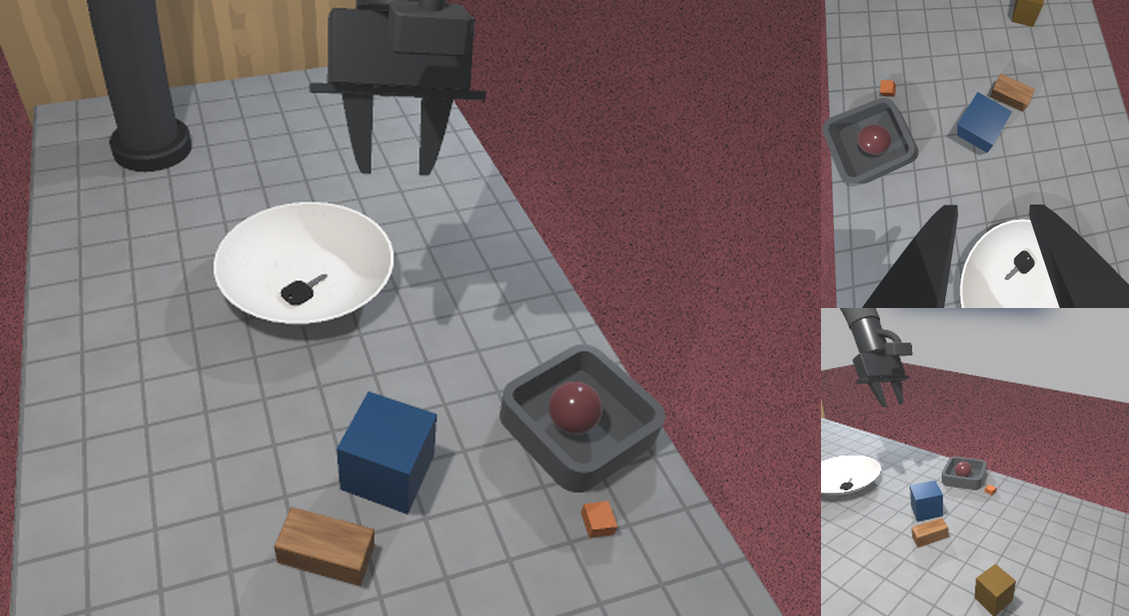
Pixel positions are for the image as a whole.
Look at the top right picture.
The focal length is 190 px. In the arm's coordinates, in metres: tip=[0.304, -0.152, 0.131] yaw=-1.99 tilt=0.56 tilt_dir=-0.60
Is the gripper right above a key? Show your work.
Key: at (1022, 263)
Where the gripper would land: (969, 195)
Error right in the picture ~ 0.076 m
Error up in the picture ~ -0.100 m
Picture right, in the arm's axes = (cos(yaw), sin(yaw)) = (cos(-1.99), sin(-1.99)) = (-0.407, -0.913)
Picture up, in the arm's axes = (-sin(yaw), cos(yaw)) = (0.913, -0.407)
Move = error right * picture right + error up * picture up = 0.076 * (-0.407, -0.913) + (-0.100) * (0.913, -0.407) = (-0.122, -0.029) m
Target = tip + move = (0.304, -0.152) + (-0.122, -0.029) = (0.182, -0.181) m
Distance to move = sqrt((-0.122)**2 + (-0.029)**2) = 0.125 m
Lined up (within 0.02 m)? 0.125 >= 0.02, so no
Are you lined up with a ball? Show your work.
Ball: at (874, 138)
Where the gripper would land: (969, 195)
Error right in the picture ~ -0.131 m
Error up in the picture ~ 0.076 m
Picture right, in the arm's axes = (cos(yaw), sin(yaw)) = (cos(-1.99), sin(-1.99)) = (-0.407, -0.913)
Picture up, in the arm's axes = (-sin(yaw), cos(yaw)) = (0.913, -0.407)
Move = error right * picture right + error up * picture up = -0.131 * (-0.407, -0.913) + 0.076 * (0.913, -0.407) = (0.123, 0.089) m
Target = tip + move = (0.304, -0.152) + (0.123, 0.089) = (0.427, -0.063) m
Distance to move = sqrt(0.123**2 + 0.089**2) = 0.152 m
Lined up (within 0.02 m)? 0.152 >= 0.02, so no
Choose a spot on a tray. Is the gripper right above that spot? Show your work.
Tray: at (849, 149)
Where the gripper would land: (969, 195)
Error right in the picture ~ -0.183 m
Error up in the picture ~ 0.069 m
Picture right, in the arm's axes = (cos(yaw), sin(yaw)) = (cos(-1.99), sin(-1.99)) = (-0.407, -0.913)
Picture up, in the arm's axes = (-sin(yaw), cos(yaw)) = (0.913, -0.407)
Move = error right * picture right + error up * picture up = -0.183 * (-0.407, -0.913) + 0.069 * (0.913, -0.407) = (0.137, 0.139) m
Target = tip + move = (0.304, -0.152) + (0.137, 0.139) = (0.441, -0.013) m
Distance to move = sqrt(0.137**2 + 0.139**2) = 0.195 m
Lined up (within 0.02 m)? 0.195 >= 0.02, so no
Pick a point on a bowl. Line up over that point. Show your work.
Bowl: at (1000, 263)
Where the gripper would land: (969, 195)
Error right in the picture ~ 0.045 m
Error up in the picture ~ -0.098 m
Picture right, in the arm's axes = (cos(yaw), sin(yaw)) = (cos(-1.99), sin(-1.99)) = (-0.407, -0.913)
Picture up, in the arm's axes = (-sin(yaw), cos(yaw)) = (0.913, -0.407)
Move = error right * picture right + error up * picture up = 0.045 * (-0.407, -0.913) + (-0.098) * (0.913, -0.407) = (-0.108, -0.001) m
Target = tip + move = (0.304, -0.152) + (-0.108, -0.001) = (0.196, -0.153) m
Distance to move = sqrt((-0.108)**2 + (-0.001)**2) = 0.108 m
Already lined up (within 0.02 m)? 0.108 >= 0.02, so no
